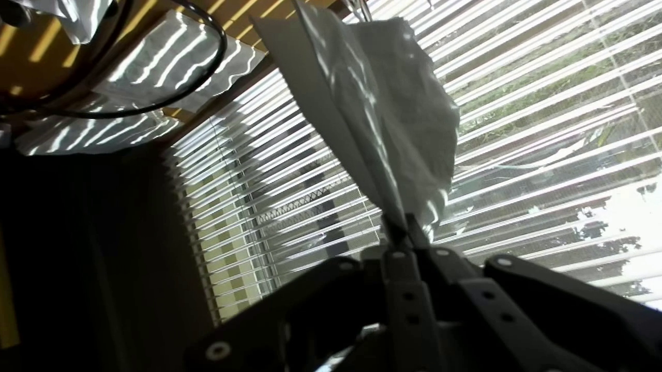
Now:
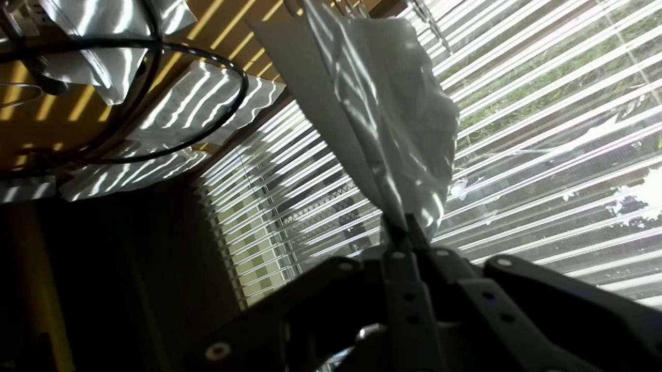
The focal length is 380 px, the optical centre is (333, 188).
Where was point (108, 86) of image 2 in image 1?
[75, 19]
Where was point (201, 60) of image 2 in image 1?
[179, 9]
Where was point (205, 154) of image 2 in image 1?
[177, 121]
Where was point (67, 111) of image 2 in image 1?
[29, 48]
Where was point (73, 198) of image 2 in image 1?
[30, 152]
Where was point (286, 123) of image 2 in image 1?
[263, 95]
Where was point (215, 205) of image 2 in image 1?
[185, 177]
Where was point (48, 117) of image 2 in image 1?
[6, 53]
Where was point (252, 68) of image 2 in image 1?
[231, 29]
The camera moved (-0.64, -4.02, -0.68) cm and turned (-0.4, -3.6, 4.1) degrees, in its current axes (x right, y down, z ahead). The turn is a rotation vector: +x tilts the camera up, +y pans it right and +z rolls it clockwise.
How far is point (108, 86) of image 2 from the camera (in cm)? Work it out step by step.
Same point in image 1: (75, 19)
Lens distortion: small
Without the rotation = (75, 19) rotated by (0.4, 3.6, -4.1) degrees = (97, 40)
Parallax in y = 40 - 86 = -46 px
Pixels from centre = 40 - 188 = -148 px
Depth = (focal length × move down - pixels from centre × move ahead) / parallax = (380 × (-4.02) - (-148) × (-0.68)) / (-46) = (-1527.6 - 100.64) / (-46) = -1628.24 / (-46) = 35.4 cm
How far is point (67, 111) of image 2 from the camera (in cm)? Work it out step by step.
Same point in image 1: (29, 48)
Lens distortion: small
Without the rotation = (29, 48) rotated by (0.4, 3.6, -4.1) degrees = (57, 72)
Parallax in y = 72 - 111 = -39 px
Pixels from centre = 72 - 188 = -116 px
Depth = (focal length × move down - pixels from centre × move ahead) / parallax = (380 × (-4.02) - (-116) × (-0.68)) / (-39) = (-1527.6 - 78.88) / (-39) = -1606.48 / (-39) = 41.2 cm
